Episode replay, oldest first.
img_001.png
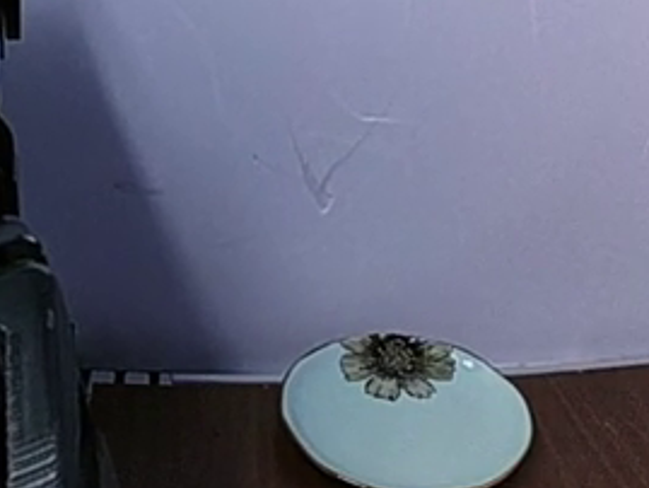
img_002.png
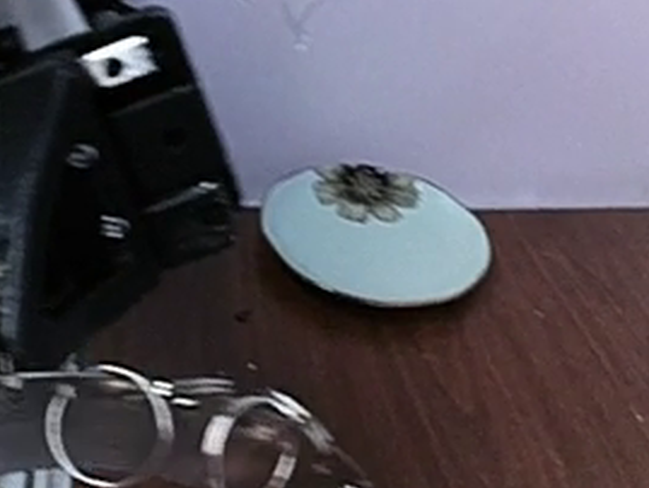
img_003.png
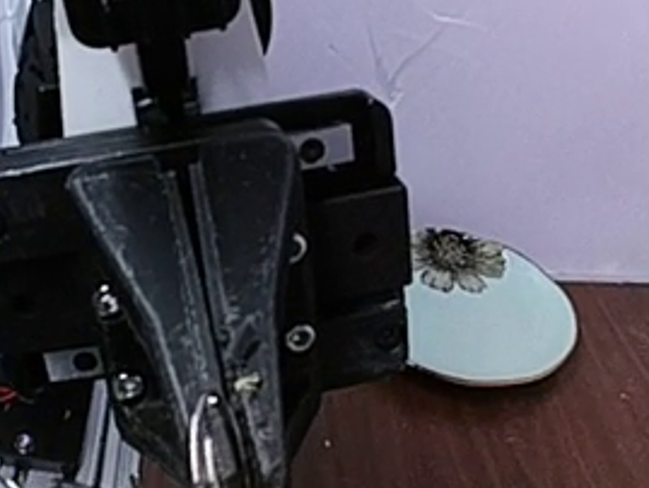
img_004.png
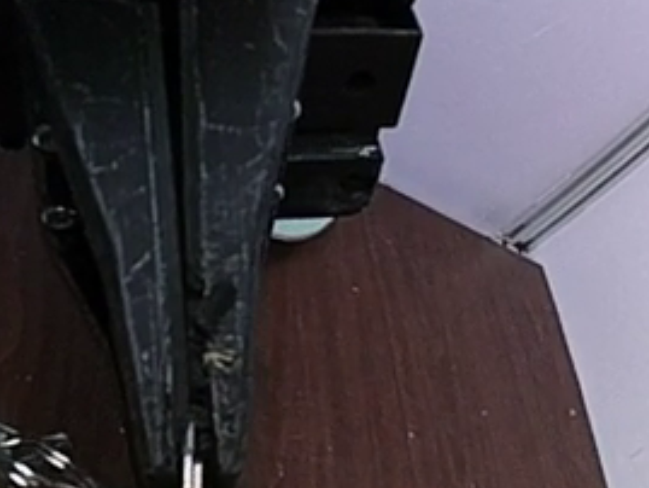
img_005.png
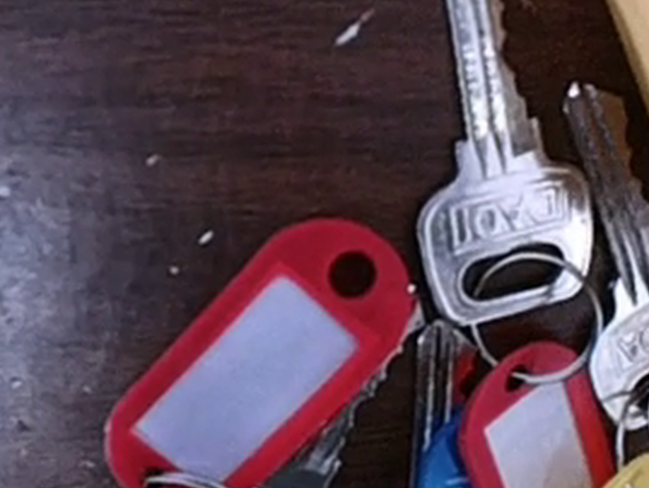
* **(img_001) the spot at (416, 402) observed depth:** 26.3 inches
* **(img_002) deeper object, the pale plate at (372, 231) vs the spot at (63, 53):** The pale plate at (372, 231)
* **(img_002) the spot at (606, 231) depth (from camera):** 31.4 inches
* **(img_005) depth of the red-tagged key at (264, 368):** 4.3 inches
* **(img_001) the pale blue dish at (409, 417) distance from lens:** 25.6 inches
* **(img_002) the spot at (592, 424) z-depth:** 22.9 inches
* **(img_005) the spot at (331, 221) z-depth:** 4.1 inches
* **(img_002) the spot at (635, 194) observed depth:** 36.9 inches
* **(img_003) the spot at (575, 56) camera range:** 27.9 inches
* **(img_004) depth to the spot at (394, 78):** 6.3 inches
